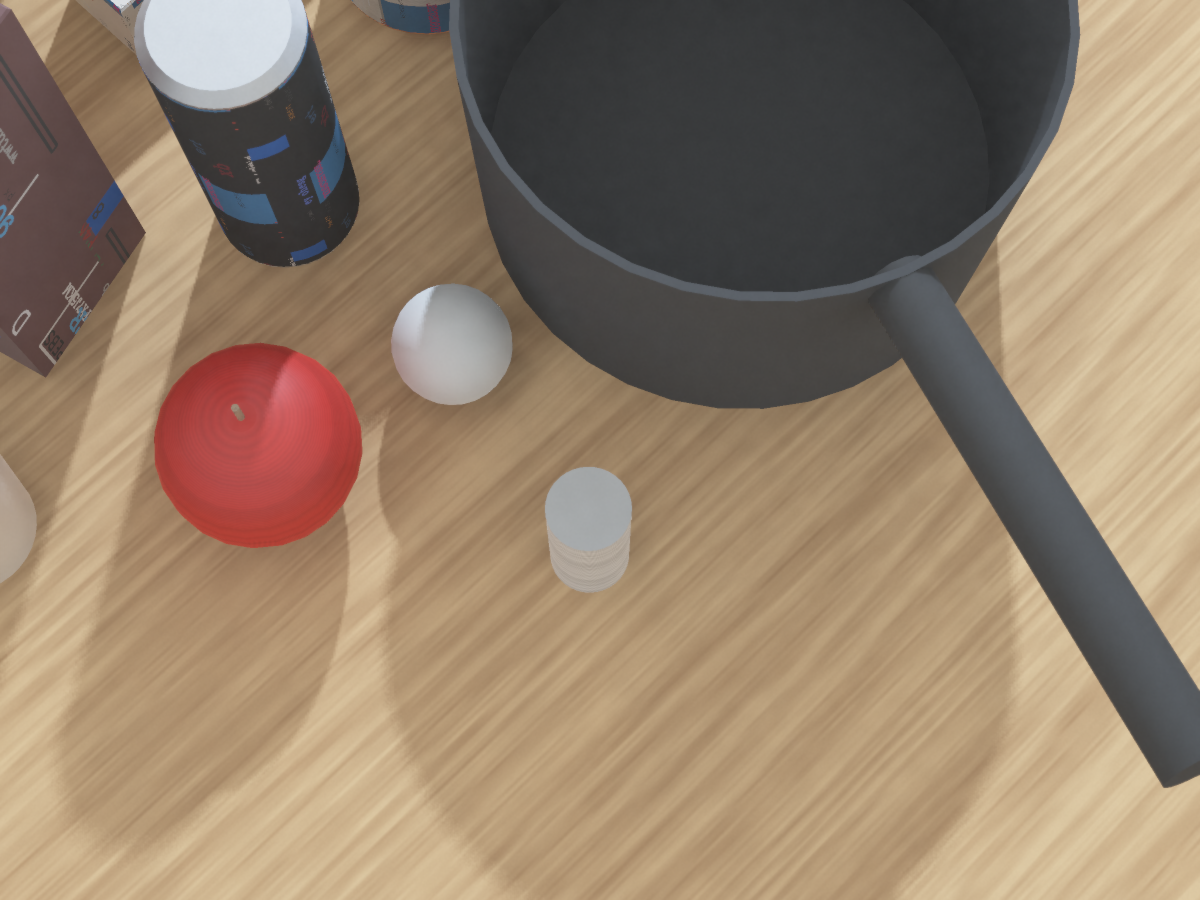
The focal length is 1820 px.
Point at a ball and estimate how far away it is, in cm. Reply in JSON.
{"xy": [451, 344], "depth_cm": 62.1}
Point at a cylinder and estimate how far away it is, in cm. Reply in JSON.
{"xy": [589, 528], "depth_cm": 58.0}
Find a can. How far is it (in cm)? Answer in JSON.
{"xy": [253, 122], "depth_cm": 56.1}
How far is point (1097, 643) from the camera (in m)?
0.498
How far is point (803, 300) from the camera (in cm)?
54.7
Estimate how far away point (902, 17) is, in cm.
69.9
